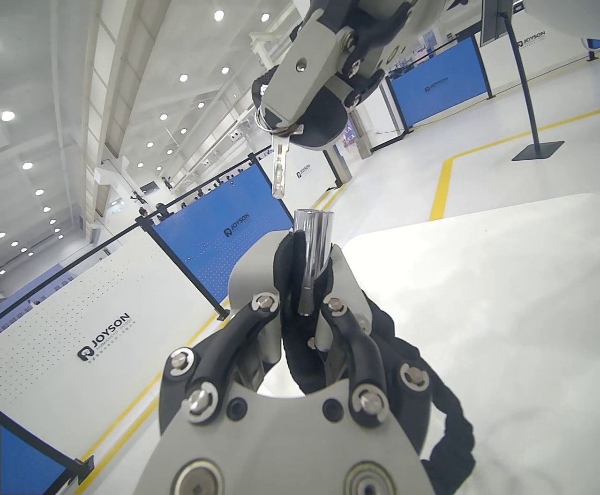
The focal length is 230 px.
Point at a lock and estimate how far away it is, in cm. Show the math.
Location: (313, 249)
Edge pixels: (306, 316), (314, 209)
Apparent size = sqrt((314 - 306)^2 + (316 - 209)^2) = 107 px
Actual size: about 5.0 cm
Depth = focal length * actual size / apparent size = 230 * 5.0 / 107 = 10.7 cm
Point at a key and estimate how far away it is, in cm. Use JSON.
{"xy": [280, 169], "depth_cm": 13.0}
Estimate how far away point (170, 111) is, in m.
4.876
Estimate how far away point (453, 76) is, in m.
3.510
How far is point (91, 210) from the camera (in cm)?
546.4
